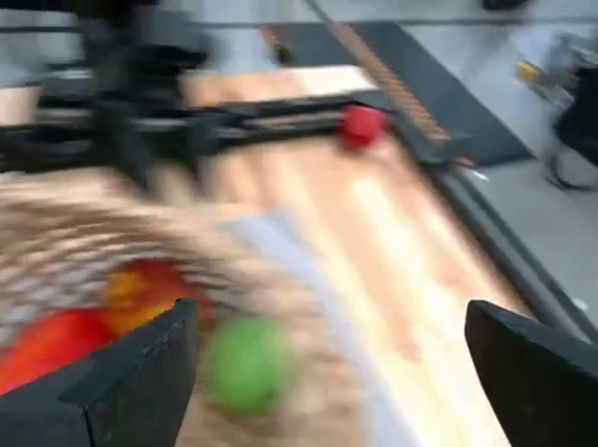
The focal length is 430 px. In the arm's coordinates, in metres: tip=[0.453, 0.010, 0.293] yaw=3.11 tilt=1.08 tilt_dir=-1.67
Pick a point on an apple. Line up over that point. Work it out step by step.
Apple: pixel (64, 337)
Going straight down, the gripper lands: below the image
Error right in the image ≈ -0.159 m
Error up in the image ≈ 0.100 m
Image right, in the arm's axes = (cos(yaw), sin(yaw)) = (cos(3.11), sin(3.11)) = (-1.000, 0.032)
Image up, in the arm's axes = (-sin(yaw), cos(yaw)) = (-0.032, -1.000)
Move = error right × image right + error up × image up = -0.159 × (-1.000, 0.032) + 0.100 × (-0.032, -1.000) = (0.156, -0.105) m
Goal = tip + move = (0.453, 0.010) + (0.156, -0.105) = (0.609, -0.095) m
Distance to move = √(0.156² + (-0.105)²) = 0.188 m
Lined up to begin with (within 0.02 m)? 0.188 ≥ 0.02, so no
